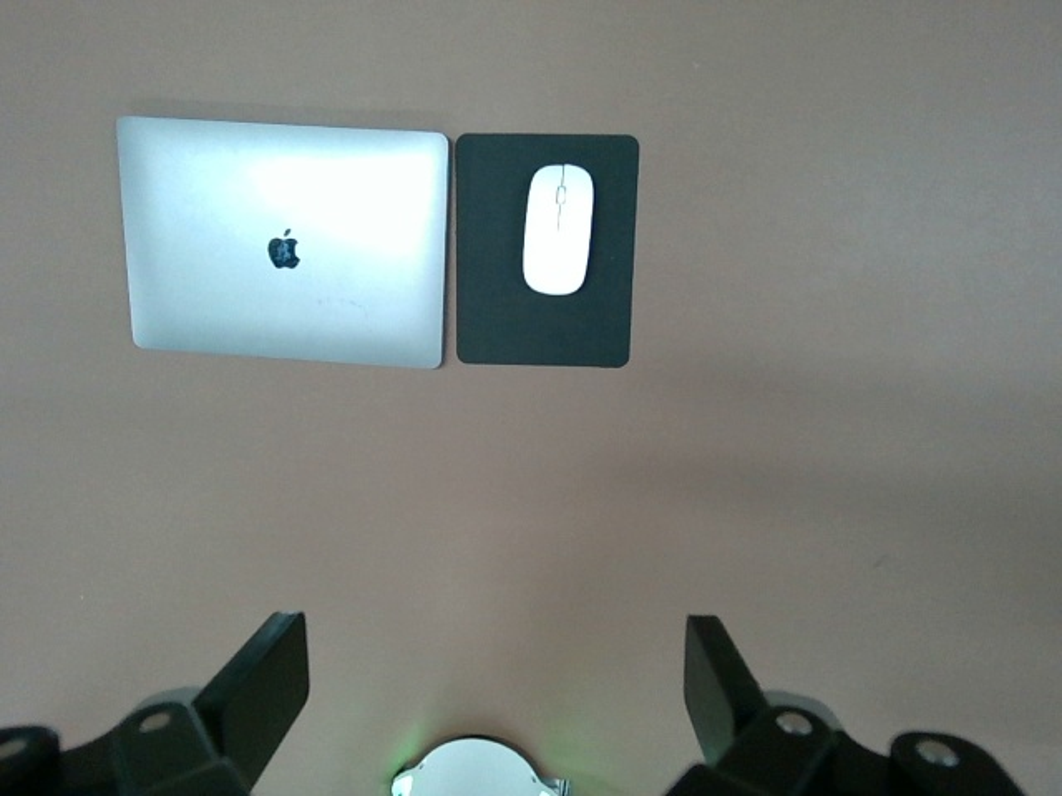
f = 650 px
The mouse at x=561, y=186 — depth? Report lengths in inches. 22.6 inches
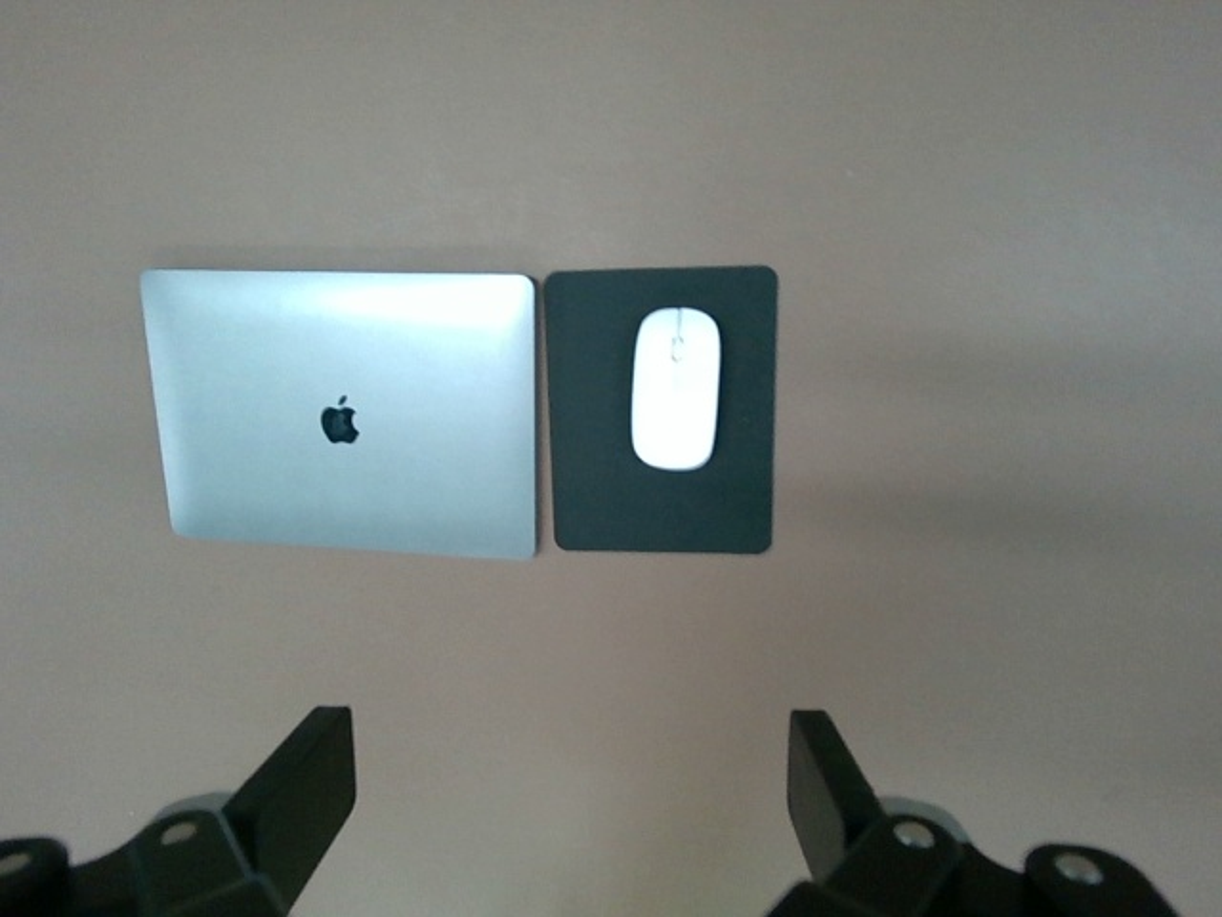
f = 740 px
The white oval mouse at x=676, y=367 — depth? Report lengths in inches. 20.6 inches
